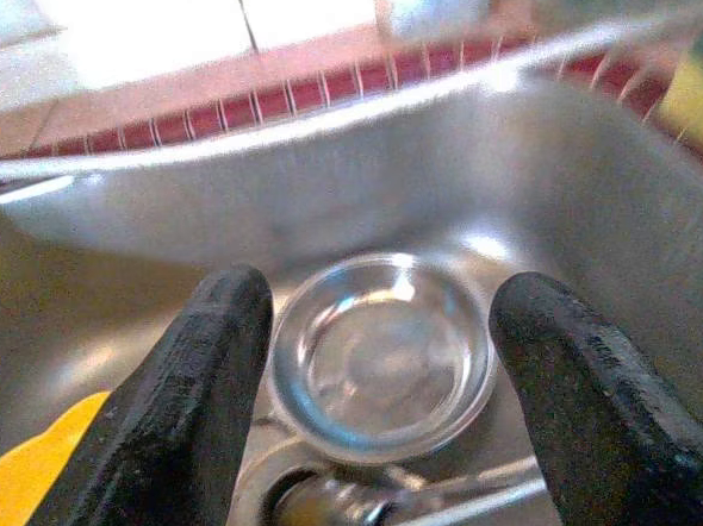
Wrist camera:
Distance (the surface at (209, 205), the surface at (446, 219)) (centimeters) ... 15.3
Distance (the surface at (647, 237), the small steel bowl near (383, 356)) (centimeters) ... 16.6
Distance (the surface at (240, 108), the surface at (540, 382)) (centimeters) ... 22.9
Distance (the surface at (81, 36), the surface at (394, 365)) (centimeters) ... 27.9
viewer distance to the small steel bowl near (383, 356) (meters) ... 0.313
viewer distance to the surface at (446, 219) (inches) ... 12.7
